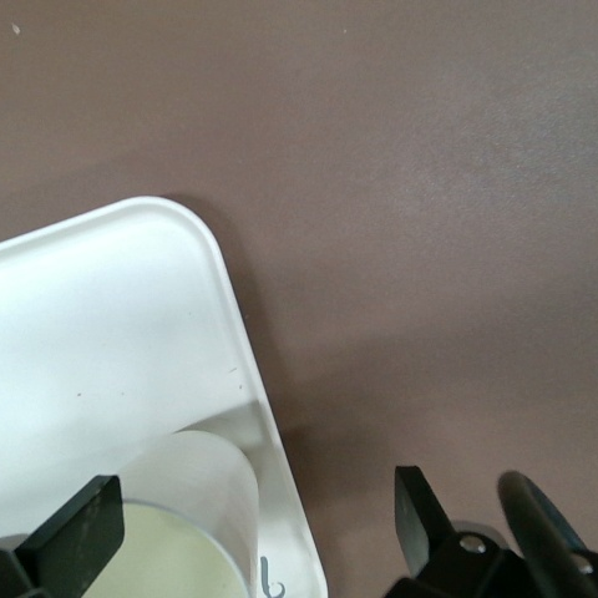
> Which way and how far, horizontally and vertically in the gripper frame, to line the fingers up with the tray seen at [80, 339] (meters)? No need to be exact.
left: 0.09 meters, up: 0.04 meters
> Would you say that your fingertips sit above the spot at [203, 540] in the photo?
yes
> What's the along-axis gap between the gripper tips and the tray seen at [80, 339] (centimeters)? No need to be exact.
6 centimeters
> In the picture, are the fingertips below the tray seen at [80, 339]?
yes
